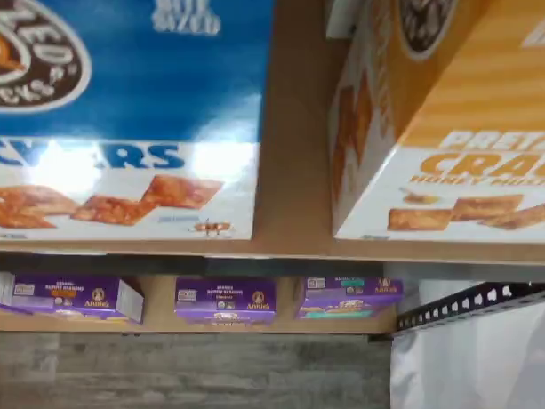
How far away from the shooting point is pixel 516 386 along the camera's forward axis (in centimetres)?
67.4

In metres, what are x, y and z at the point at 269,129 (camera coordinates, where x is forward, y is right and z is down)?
(0.316, -0.002, -0.044)

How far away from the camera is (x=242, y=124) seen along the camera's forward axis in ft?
0.52

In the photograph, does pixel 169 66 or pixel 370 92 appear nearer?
pixel 169 66

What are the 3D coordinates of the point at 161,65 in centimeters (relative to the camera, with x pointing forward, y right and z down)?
(12.9, -2.6, -3.3)

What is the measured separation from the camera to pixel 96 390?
0.95m

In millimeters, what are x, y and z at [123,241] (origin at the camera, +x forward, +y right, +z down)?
(290, -80, 20)

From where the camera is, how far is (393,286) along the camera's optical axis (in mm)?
749

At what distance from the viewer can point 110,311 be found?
28.77 inches

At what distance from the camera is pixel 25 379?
0.95 metres

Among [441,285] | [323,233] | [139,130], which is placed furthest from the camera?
[441,285]

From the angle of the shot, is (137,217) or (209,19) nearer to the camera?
(209,19)

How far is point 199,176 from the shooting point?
197 mm

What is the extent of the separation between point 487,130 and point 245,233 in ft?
0.49

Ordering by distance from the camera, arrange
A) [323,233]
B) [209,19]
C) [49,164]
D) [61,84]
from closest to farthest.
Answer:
1. [209,19]
2. [61,84]
3. [49,164]
4. [323,233]

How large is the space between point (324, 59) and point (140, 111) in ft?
0.67

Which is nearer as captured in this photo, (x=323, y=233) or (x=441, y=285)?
(x=323, y=233)

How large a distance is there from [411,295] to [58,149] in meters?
0.86

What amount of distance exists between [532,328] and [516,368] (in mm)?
65

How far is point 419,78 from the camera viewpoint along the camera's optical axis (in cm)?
14.7

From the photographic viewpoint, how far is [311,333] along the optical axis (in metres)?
0.95

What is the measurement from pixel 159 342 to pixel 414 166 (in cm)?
87.0

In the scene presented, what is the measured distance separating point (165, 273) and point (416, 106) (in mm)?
238
